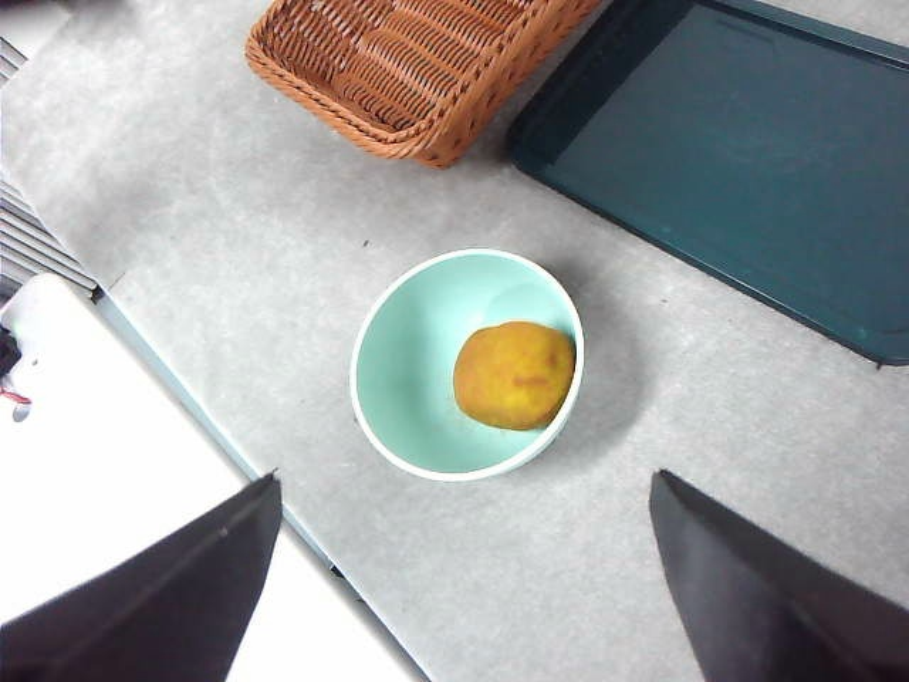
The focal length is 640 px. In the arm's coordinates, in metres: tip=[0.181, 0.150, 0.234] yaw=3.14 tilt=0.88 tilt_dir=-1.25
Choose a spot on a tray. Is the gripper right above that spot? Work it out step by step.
Tray: at (739, 157)
Going straight down, the gripper lands at: (623, 588)
Offset right in the image ≈ 0.088 m
Offset up in the image ≈ 0.222 m
Image right, in the arm's axes = (cos(yaw), sin(yaw)) = (cos(3.14), sin(3.14)) = (-1.000, 0.002)
Image up, in the arm's axes = (-sin(yaw), cos(yaw)) = (-0.002, -1.000)
Move = offset right × image right + offset up × image up = 0.088 × (-1.000, 0.002) + 0.222 × (-0.002, -1.000) = (-0.088, -0.222) m
Goal = tip + move = (0.181, 0.150) + (-0.088, -0.222) = (0.093, -0.072) m
Length of the move = √((-0.088)² + (-0.222)²) = 0.239 m
Lined up (within 0.02 m)? 0.239 ≥ 0.02, so no
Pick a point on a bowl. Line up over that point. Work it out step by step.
Bowl: at (412, 370)
Going straight down, the gripper lands at: (623, 588)
Offset right in the image ≈ -0.099 m
Offset up in the image ≈ 0.113 m
Image right, in the arm's axes = (cos(yaw), sin(yaw)) = (cos(3.14), sin(3.14)) = (-1.000, 0.002)
Image up, in the arm's axes = (-sin(yaw), cos(yaw)) = (-0.002, -1.000)
Move = offset right × image right + offset up × image up = -0.099 × (-1.000, 0.002) + 0.113 × (-0.002, -1.000) = (0.099, -0.113) m
Goal = tip + move = (0.181, 0.150) + (0.099, -0.113) = (0.280, 0.037) m
Length of the move = √(0.099² + (-0.113)²) = 0.150 m
Lined up to begin with (within 0.02 m)? 0.150 ≥ 0.02, so no
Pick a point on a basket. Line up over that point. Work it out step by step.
Basket: at (405, 64)
Going straight down, the gripper lands at: (623, 588)
Offset right in the image ≈ -0.114 m
Offset up in the image ≈ 0.351 m
Image right, in the arm's axes = (cos(yaw), sin(yaw)) = (cos(3.14), sin(3.14)) = (-1.000, 0.002)
Image up, in the arm's axes = (-sin(yaw), cos(yaw)) = (-0.002, -1.000)
Move = offset right × image right + offset up × image up = -0.114 × (-1.000, 0.002) + 0.351 × (-0.002, -1.000) = (0.113, -0.351) m
Goal = tip + move = (0.181, 0.150) + (0.113, -0.351) = (0.294, -0.201) m
Length of the move = √(0.113² + (-0.351)²) = 0.369 m
Lined up to begin with (within 0.02 m)? 0.369 ≥ 0.02, so no
